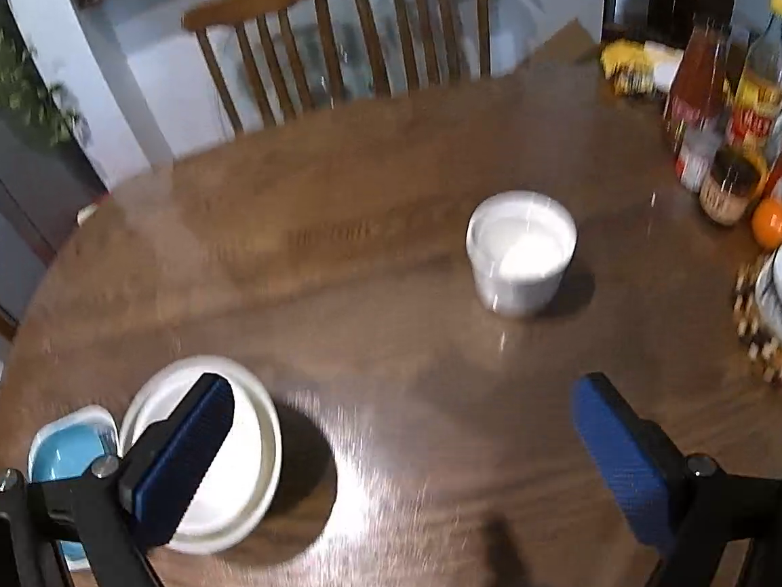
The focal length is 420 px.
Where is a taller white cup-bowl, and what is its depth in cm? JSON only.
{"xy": [521, 237], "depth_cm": 34.3}
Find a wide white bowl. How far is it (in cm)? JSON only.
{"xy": [245, 491], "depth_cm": 21.7}
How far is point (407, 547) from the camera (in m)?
0.234
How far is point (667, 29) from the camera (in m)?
2.687
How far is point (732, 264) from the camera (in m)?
0.335
